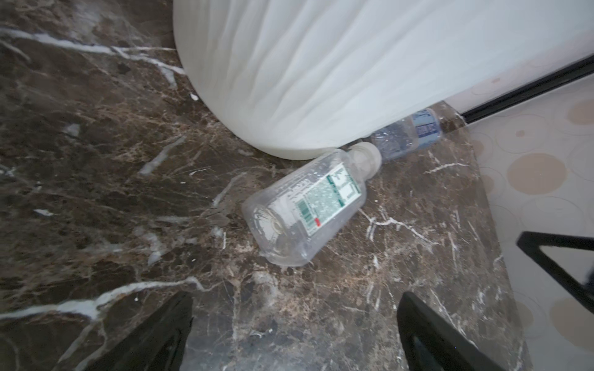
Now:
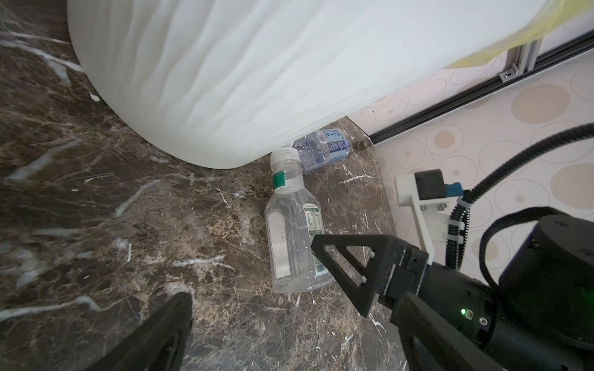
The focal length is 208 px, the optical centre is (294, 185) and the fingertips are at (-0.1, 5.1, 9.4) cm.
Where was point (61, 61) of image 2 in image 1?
[170, 67]
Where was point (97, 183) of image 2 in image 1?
[198, 176]
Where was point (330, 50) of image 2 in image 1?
out of view
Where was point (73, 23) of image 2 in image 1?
[177, 29]
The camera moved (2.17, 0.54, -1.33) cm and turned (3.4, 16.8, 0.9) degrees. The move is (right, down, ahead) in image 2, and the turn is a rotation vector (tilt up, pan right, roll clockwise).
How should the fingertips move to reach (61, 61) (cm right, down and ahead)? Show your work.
Same point in image 1: (170, 67)
Lens distortion: small
Without the rotation = (170, 67) rotated by (-3.4, -16.8, -0.9) degrees = (71, 57)
Parallax in x = 71 - 61 = 10 px
Pixels from centre = 71 - 294 = -223 px
Depth = (focal length * move right - pixels from centre * move ahead) / parallax = (208 * 2.17 - (-223) * (-1.33)) / 10 = (451.36 - 296.59) / 10 = 154.77 / 10 = 15.5 cm
Right of the camera ≈ -17.4 cm
Down from the camera ≈ -8.8 cm
From the fingertips = (right, down, depth) - fingertips = (-17.4, -8.8, 15.5) - (-0.1, 5.1, 9.4) = (-17.3, -13.9, 6.1) cm
Would the fingertips close on that exact spot? no
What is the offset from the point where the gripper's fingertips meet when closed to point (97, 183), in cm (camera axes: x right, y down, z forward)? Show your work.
Same point in image 1: (198, 176)
Lens distortion: small
Without the rotation = (198, 176) rotated by (-3.4, -16.8, -0.9) degrees = (110, 190)
Parallax in x = 110 - 97 = 13 px
Pixels from centre = 110 - 294 = -184 px
Depth = (focal length * move right - pixels from centre * move ahead) / parallax = (208 * 2.17 - (-184) * (-1.33)) / 13 = (451.36 - 244.72) / 13 = 206.64 / 13 = 15.9 cm
Right of the camera = (x - centre x) * depth / focal length = (97 - 294) * 15.9 / 208 = -15.1 cm
Down from the camera = (y - centre y) * depth / focal length = (183 - 185) * 15.9 / 208 = -0.2 cm
From the fingertips = (right, down, depth) - fingertips = (-15.1, -0.2, 15.9) - (-0.1, 5.1, 9.4) = (-15.0, -5.3, 6.5) cm
Would the fingertips close on that exact spot? no
